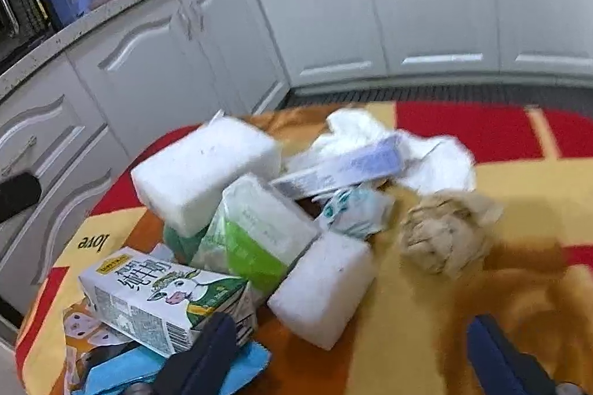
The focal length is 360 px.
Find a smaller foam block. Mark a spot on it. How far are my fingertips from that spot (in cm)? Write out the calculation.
Where the fingertips would meet: pixel (347, 324), depth ≈ 12.9 cm
Smaller foam block: pixel (320, 293), depth ≈ 17.5 cm
Ahead = object depth − fingertip depth = 17.5 − 12.9 = 4.6 cm
Right of the fingertips ≈ -1.3 cm
Down from the fingertips ≈ -0.3 cm
Distance = √(ahead² + right² + down²) = √(4.6² + (-1.3)² + (-0.3)²) = 4.8 cm
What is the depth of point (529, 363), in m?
0.080
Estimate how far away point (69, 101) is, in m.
0.573
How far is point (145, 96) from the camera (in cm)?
79.3
